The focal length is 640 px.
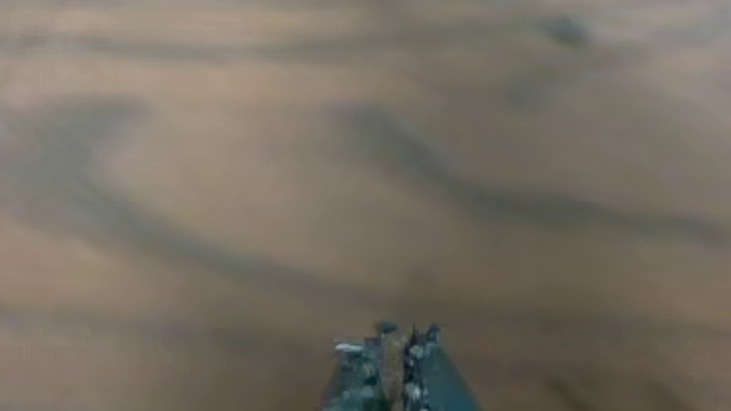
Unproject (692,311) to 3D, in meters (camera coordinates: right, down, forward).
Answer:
(0.079, 0.025, 0.154)

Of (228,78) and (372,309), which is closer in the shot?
(372,309)

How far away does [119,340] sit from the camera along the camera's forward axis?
5.29 inches

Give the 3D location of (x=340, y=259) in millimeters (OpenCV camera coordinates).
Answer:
(-6, 12, 149)

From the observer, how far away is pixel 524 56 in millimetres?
185

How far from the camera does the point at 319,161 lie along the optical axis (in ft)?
0.525

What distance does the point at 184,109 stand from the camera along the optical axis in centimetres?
16.2

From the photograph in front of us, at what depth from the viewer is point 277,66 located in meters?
0.172

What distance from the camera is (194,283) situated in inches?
5.59

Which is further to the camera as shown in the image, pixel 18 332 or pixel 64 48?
pixel 64 48

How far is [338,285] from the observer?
14.6cm

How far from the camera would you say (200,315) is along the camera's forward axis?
0.139 meters

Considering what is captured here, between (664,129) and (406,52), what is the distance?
0.076 meters

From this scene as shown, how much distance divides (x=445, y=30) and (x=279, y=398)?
0.112 m

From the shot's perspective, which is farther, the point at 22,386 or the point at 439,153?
the point at 439,153

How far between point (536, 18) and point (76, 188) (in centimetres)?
13.8

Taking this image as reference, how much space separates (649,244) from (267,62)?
0.110m

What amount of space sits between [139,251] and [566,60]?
12.9 centimetres

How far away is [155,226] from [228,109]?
36 mm

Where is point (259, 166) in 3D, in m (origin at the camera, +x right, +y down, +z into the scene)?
(-0.026, -0.010, 0.157)

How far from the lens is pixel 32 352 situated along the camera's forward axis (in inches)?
5.16
